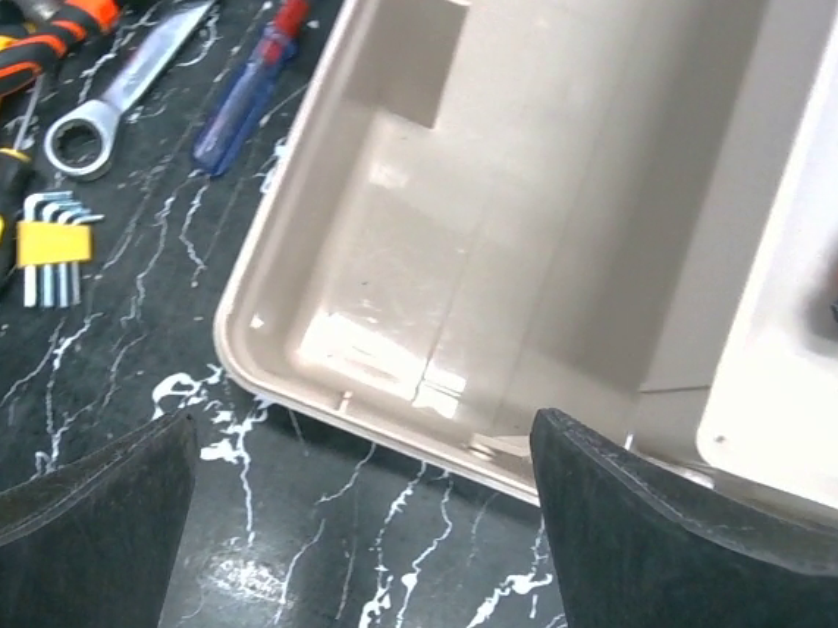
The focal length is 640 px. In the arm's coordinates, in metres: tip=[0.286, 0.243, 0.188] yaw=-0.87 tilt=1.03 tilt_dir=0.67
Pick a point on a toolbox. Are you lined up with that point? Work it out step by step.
Toolbox: at (592, 165)
Going straight down, the gripper lands at: (353, 427)
Error right in the image ≈ 0.131 m
Error up in the image ≈ 0.140 m
Image right, in the arm's axes = (cos(yaw), sin(yaw)) = (cos(-0.87), sin(-0.87)) = (0.645, -0.764)
Image up, in the arm's axes = (-sin(yaw), cos(yaw)) = (0.764, 0.645)
Move = error right × image right + error up × image up = 0.131 × (0.645, -0.764) + 0.140 × (0.764, 0.645) = (0.191, -0.010) m
Target = tip + move = (0.286, 0.243) + (0.191, -0.010) = (0.477, 0.233) m
Distance to move = √(0.191² + (-0.010)²) = 0.191 m
Lined up (within 0.02 m)? 0.191 ≥ 0.02, so no
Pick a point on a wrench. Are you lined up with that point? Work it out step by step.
Wrench: at (96, 118)
Going straight down, the gripper lands at: (353, 427)
Error right in the image ≈ -0.125 m
Error up in the image ≈ 0.154 m
Image right, in the arm's axes = (cos(yaw), sin(yaw)) = (cos(-0.87), sin(-0.87)) = (0.645, -0.764)
Image up, in the arm's axes = (-sin(yaw), cos(yaw)) = (0.764, 0.645)
Move = error right × image right + error up × image up = -0.125 × (0.645, -0.764) + 0.154 × (0.764, 0.645) = (0.037, 0.195) m
Target = tip + move = (0.286, 0.243) + (0.037, 0.195) = (0.323, 0.438) m
Distance to move = √(0.037² + 0.195²) = 0.198 m
Lined up (within 0.02 m)? 0.198 ≥ 0.02, so no
